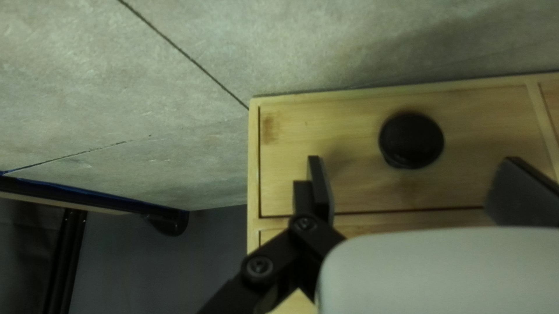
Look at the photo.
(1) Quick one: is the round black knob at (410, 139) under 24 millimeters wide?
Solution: no
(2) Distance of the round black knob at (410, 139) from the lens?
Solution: approx. 6.7 inches
